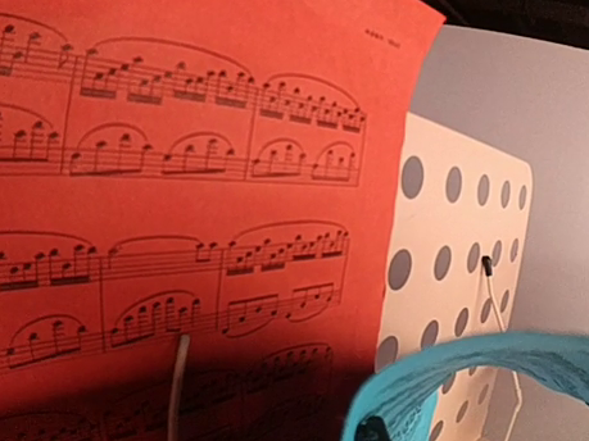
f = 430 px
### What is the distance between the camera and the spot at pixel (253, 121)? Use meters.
It's 0.12 meters away.

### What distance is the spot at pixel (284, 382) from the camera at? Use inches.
About 6 inches from the camera.

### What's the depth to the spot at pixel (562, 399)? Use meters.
0.59 meters.

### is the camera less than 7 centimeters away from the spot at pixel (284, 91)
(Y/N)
N

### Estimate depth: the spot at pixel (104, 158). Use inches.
4 inches from the camera.

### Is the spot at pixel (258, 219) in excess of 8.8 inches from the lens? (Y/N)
N

